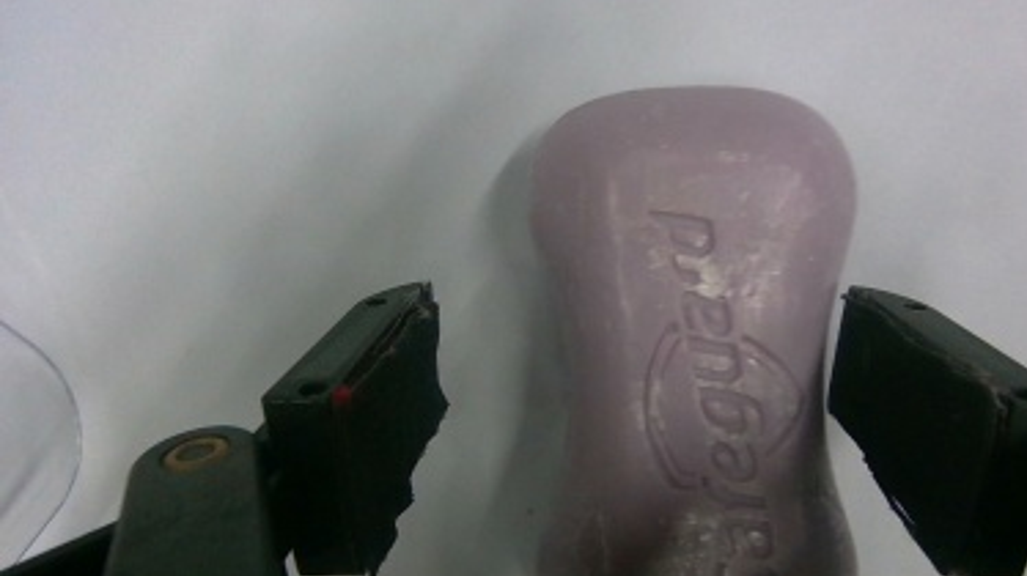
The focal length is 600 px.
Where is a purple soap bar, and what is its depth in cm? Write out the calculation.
Position in the image: (693, 215)
Endpoints: (570, 361), (823, 360)
Size in the image = √((823 − 570)² + (361 − 360)²) = 253 px
Physical size ≈ 3.6 cm
Depth = focal length × physical size / size in the image = 600 × 3.6 / 253 = 8.5 cm
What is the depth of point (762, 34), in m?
0.111
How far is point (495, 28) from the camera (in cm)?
11.0
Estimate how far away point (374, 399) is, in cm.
7.1
